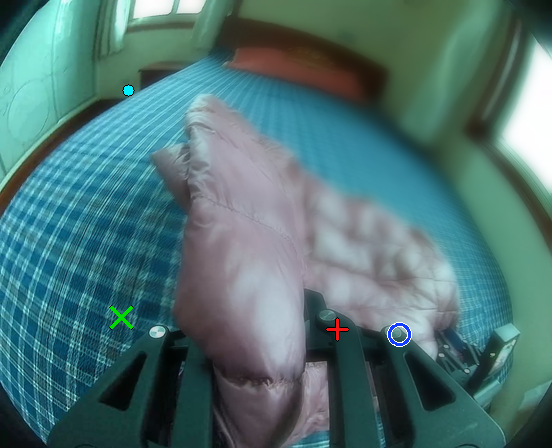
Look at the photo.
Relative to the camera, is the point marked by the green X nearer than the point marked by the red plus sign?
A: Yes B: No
B
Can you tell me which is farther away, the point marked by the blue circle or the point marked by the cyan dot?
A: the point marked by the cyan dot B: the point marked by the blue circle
A
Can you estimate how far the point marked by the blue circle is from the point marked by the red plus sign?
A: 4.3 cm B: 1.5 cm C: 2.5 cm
C
